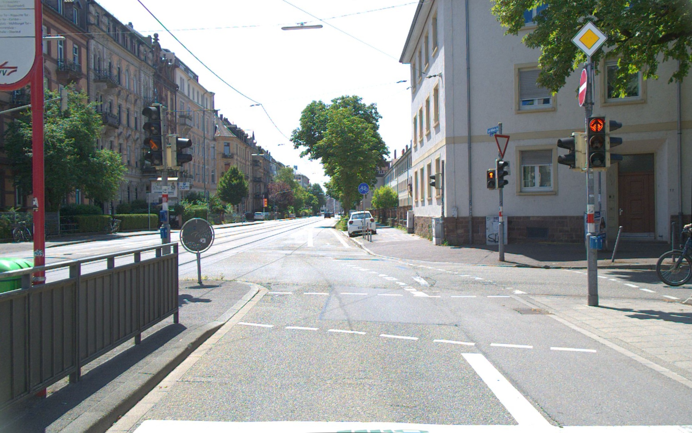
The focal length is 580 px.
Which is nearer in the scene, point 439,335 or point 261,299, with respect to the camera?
point 439,335

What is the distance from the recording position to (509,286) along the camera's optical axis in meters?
12.3

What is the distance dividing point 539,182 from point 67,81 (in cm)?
3765

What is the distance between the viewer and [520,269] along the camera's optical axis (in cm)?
1558

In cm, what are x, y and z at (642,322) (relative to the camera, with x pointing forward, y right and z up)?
(826, 412, -148)

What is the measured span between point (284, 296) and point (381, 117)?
178ft

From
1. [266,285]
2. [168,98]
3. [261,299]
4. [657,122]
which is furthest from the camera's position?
[168,98]

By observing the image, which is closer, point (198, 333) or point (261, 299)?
point (198, 333)

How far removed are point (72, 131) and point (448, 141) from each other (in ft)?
80.7

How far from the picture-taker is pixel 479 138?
22897 millimetres

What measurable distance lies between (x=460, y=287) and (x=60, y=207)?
32679 millimetres

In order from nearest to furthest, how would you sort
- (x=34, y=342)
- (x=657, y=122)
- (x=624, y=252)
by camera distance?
(x=34, y=342) → (x=624, y=252) → (x=657, y=122)

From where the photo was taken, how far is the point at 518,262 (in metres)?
17.8

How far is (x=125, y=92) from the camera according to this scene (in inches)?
2302

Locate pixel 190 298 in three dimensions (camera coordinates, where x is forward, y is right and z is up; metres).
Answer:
(10.11, -2.80, -1.42)

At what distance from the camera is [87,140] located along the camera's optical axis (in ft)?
125

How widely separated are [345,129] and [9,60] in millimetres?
50168

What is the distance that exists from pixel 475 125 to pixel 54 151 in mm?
25117

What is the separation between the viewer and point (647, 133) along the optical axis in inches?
807

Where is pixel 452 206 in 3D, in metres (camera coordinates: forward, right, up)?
(23.27, 4.02, 0.24)

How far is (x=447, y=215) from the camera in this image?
23325mm

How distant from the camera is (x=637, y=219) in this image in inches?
842

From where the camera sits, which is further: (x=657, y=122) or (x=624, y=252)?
(x=657, y=122)
